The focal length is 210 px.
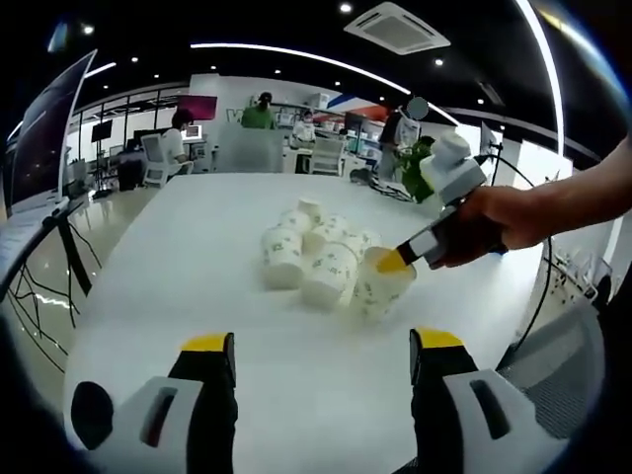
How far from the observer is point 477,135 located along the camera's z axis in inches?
147.89

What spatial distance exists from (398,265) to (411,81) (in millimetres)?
4986

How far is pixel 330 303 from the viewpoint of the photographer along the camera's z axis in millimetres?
283

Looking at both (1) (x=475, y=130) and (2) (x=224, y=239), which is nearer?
(2) (x=224, y=239)

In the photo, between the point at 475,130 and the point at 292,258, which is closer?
the point at 292,258

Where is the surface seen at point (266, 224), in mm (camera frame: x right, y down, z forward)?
(-138, -32, 506)

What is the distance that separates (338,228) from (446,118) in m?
6.124

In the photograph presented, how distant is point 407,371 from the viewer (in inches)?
7.83

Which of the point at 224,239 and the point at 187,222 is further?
the point at 187,222

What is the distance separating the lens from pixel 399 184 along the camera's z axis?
138.5 cm

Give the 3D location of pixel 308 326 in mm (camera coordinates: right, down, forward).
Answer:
(-17, 116, 254)

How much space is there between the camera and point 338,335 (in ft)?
0.809

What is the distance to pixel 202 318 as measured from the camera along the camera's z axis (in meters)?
0.229

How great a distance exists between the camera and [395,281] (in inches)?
9.09

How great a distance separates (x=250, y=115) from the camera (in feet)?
5.990

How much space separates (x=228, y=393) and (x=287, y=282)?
24.3 centimetres

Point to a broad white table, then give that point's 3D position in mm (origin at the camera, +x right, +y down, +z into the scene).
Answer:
[148,257], at (-341, 39, 305)

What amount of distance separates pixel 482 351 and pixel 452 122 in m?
6.266
